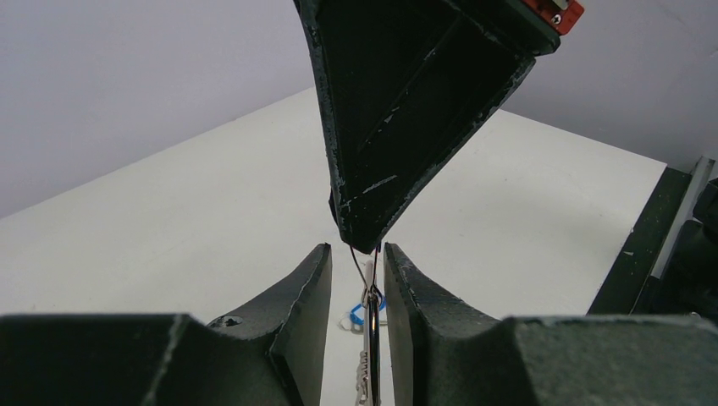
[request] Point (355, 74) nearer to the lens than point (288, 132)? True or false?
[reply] true
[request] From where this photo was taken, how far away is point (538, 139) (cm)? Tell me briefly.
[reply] About 68.0 centimetres from the camera.
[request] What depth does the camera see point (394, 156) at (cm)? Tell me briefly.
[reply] Maybe 12.0 centimetres.
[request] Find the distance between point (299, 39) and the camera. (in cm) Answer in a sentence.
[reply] I'd say 78.7 centimetres.
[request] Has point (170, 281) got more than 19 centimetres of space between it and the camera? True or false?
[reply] true
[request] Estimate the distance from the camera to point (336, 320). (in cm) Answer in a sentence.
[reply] I'd say 40.8 centimetres.
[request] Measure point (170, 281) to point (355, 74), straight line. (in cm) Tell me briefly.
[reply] ~44.1 centimetres
